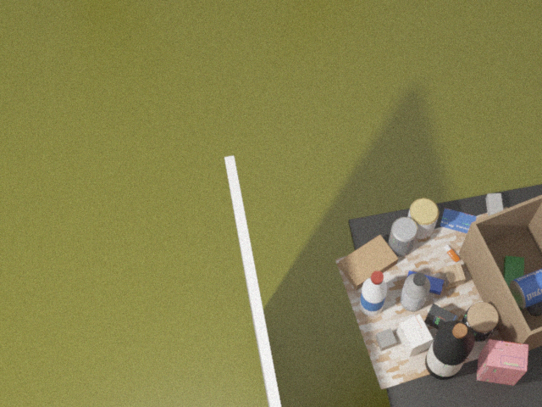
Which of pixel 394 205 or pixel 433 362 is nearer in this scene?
pixel 433 362

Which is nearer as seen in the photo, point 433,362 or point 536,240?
point 433,362

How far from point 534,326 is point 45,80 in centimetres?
216.3

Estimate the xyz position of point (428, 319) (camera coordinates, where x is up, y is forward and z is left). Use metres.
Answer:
(-0.289, 2.527, -0.393)

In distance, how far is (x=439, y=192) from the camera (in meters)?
3.642

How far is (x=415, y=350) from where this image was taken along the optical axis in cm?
248.8

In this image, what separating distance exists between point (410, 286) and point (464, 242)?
0.204m

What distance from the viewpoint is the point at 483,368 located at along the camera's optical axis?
2420mm

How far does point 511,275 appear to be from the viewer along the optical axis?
257.7 cm

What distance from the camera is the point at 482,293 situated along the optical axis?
2.563m

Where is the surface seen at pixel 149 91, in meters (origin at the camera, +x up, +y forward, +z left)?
(0.426, 3.835, 0.461)

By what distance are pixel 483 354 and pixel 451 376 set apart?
0.317ft

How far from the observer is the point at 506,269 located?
2.584 meters

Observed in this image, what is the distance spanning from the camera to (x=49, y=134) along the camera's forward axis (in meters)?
3.779

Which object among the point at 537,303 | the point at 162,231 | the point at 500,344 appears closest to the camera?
the point at 500,344

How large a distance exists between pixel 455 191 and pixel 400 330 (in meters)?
1.257

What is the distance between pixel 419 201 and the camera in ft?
8.441
